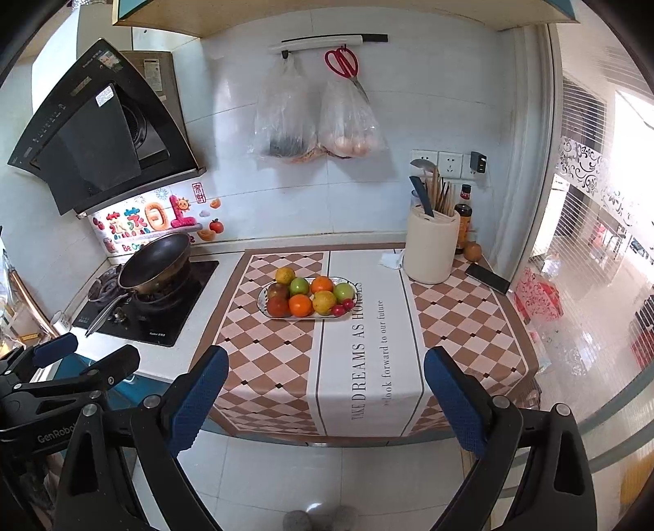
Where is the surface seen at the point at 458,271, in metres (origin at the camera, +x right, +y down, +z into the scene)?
(0.432, -0.019, 0.742)

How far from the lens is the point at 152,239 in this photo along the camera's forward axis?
3.080ft

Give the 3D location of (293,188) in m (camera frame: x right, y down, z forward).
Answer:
(-0.105, -0.292, 0.793)

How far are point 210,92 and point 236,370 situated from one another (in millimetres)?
810

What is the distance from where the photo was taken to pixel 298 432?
2.085 feet

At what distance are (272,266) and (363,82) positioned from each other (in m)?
0.663

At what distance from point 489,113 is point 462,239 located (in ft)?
1.487

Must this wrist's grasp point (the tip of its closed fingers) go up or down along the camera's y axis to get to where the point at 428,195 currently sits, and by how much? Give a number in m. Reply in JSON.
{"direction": "up", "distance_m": 0.257}

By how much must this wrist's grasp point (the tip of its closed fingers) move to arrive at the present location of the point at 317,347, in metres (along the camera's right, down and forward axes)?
(-0.019, 0.130, 0.453)

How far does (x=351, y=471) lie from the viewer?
906 mm

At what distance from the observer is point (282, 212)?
852mm

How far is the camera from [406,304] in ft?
2.163

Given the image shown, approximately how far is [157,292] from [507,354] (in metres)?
1.011

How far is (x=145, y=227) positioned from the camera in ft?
2.945

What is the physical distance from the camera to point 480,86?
1.631 feet

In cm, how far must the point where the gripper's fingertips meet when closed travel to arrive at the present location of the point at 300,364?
45.6

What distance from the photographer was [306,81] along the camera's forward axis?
0.523 metres

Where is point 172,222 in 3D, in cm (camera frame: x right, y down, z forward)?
(-62.8, -22.5, 88.6)

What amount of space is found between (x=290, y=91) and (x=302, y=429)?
0.911 metres

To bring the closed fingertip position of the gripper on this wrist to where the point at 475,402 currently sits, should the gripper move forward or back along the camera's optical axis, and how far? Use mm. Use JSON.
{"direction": "back", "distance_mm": 60}

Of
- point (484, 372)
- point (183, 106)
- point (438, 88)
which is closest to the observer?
point (484, 372)

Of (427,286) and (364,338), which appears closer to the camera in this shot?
(364,338)

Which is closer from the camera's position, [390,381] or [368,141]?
[390,381]

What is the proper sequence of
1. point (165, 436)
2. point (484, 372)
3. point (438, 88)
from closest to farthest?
1. point (165, 436)
2. point (484, 372)
3. point (438, 88)

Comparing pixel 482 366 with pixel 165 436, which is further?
pixel 482 366

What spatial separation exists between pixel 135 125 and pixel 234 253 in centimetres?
62.0

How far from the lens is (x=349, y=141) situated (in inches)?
23.10
